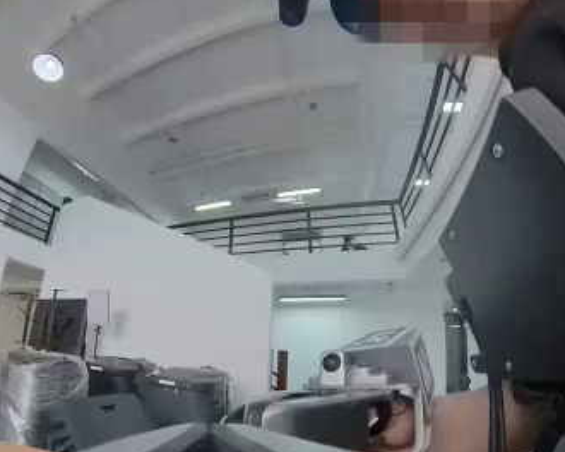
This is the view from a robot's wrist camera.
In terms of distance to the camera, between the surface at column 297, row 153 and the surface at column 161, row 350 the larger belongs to the surface at column 297, row 153.
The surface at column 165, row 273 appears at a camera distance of 11.5 feet.
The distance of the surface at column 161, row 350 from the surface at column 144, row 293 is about 3.1 feet.
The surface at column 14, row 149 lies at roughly 12.6 feet from the camera.
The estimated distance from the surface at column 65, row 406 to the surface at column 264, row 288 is 8.3 feet.
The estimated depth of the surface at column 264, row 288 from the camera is 10.5 feet.
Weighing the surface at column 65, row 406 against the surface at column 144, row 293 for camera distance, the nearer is the surface at column 65, row 406.
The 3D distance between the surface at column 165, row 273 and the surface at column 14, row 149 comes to 15.8 feet.
